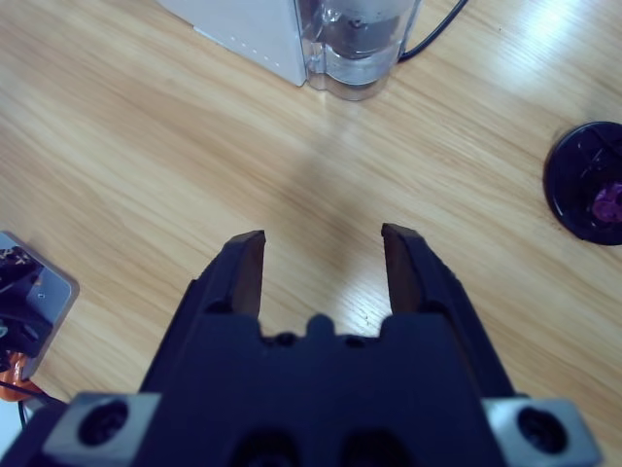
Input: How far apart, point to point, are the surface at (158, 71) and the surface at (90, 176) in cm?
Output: About 12.3 cm.
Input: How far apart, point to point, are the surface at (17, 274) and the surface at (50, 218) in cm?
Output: About 6.0 cm.
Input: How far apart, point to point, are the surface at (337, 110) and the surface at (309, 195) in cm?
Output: About 8.4 cm.
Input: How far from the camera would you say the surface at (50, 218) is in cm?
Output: About 27.9 cm.
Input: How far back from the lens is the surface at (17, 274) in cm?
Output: About 25.3 cm.
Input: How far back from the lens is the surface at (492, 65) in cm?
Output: About 26.5 cm.
